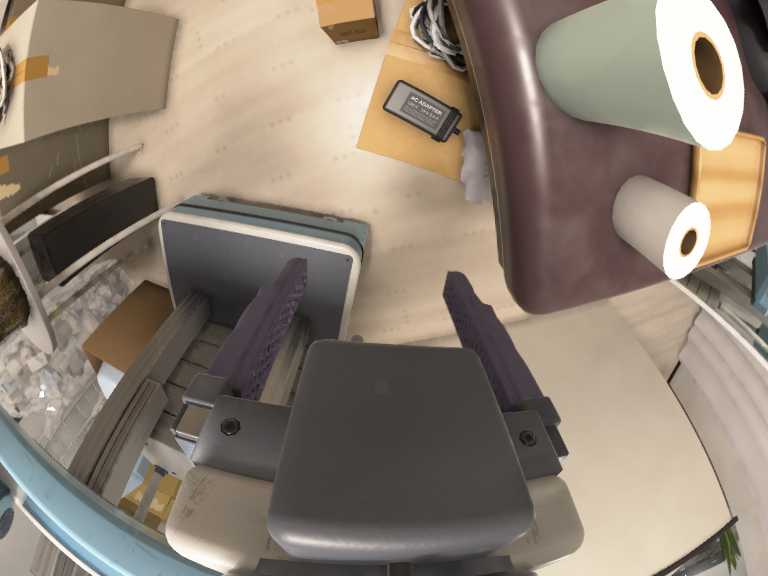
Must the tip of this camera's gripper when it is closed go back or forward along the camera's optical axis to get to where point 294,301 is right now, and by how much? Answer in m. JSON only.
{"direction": "back", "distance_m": 0.032}

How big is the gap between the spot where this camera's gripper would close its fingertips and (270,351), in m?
0.08

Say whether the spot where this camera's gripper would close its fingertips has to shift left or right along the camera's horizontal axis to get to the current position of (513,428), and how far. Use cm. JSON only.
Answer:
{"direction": "right", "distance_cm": 3.5}

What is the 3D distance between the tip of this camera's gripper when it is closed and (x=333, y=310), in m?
0.56

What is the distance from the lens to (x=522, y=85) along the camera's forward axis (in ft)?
0.43

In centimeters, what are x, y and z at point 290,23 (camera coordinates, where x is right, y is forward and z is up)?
(-23.9, 49.7, 67.5)

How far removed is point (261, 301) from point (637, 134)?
10.27 inches

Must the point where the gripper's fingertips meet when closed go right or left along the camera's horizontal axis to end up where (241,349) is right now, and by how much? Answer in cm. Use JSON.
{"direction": "left", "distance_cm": 4.3}

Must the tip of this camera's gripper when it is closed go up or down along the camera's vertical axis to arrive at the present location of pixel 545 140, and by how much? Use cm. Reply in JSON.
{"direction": "up", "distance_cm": 8.6}

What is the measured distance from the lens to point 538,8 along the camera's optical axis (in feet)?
0.32

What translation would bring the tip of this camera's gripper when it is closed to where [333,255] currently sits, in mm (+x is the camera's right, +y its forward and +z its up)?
(-106, 455, 64)

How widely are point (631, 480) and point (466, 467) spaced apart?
2.685 feet

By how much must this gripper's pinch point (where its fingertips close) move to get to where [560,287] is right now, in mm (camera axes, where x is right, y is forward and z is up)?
(146, 36, -6)

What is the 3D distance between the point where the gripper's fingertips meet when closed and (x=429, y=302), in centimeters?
80.3

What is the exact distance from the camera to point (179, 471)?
54.6cm

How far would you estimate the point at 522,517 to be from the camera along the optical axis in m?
0.02

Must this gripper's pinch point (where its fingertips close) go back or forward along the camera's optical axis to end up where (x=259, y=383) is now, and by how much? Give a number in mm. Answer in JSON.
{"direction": "back", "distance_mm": 78}

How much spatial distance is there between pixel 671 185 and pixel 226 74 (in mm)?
936

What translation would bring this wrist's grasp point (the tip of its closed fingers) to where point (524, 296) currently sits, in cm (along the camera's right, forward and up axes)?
(12.1, 5.5, -1.3)

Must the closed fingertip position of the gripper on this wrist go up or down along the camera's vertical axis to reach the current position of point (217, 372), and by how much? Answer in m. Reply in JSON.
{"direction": "down", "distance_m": 0.032}
